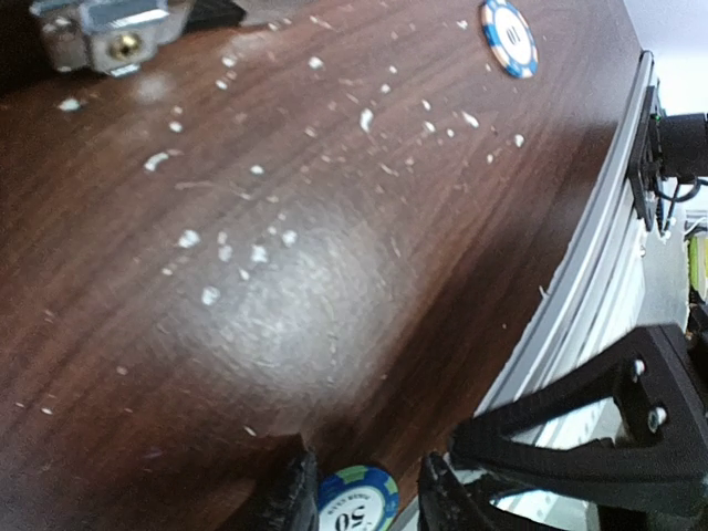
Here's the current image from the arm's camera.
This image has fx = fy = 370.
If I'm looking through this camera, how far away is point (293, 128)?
8.5cm
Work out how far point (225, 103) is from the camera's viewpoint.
7.5cm
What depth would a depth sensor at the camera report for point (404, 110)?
10.5cm
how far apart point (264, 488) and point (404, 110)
11.6cm
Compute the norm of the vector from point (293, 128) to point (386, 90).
3.4cm
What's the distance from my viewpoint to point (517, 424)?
10.4cm
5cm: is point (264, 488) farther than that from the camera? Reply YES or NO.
YES
